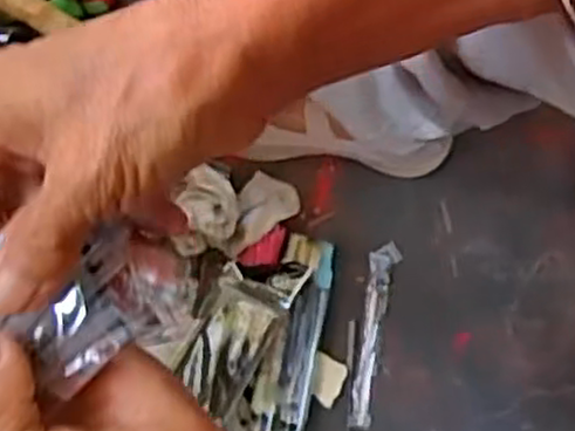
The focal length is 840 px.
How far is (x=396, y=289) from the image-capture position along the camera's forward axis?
2.467 feet

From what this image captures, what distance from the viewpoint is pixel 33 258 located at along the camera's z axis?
0.247 metres

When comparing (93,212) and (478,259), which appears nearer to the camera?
(93,212)

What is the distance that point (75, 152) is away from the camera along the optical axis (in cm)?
23.0

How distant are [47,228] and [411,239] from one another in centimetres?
54.6

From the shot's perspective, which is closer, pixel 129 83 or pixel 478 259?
pixel 129 83

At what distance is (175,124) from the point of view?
229mm

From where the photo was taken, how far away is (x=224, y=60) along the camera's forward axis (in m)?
0.228

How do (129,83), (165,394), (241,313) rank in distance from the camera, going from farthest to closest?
1. (241,313)
2. (165,394)
3. (129,83)

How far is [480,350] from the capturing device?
0.743 metres

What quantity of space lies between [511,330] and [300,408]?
0.658 ft

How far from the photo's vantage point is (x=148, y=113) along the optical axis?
227mm

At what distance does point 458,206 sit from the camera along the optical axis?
763 millimetres

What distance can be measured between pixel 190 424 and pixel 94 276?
0.056 metres

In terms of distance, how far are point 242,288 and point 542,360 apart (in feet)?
0.897

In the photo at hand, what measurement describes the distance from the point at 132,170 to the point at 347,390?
1.748 feet

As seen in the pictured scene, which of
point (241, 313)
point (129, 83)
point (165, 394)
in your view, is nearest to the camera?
point (129, 83)

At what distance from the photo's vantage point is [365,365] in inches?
28.93

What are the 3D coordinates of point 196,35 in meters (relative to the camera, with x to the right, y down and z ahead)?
(-0.025, -0.049, 0.228)

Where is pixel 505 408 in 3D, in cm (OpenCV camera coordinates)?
(19.1, 16.9, 73.5)

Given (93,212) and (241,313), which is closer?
(93,212)

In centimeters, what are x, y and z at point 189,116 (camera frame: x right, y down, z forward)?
(-2.7, -2.7, 22.9)

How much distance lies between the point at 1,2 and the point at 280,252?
0.341 m
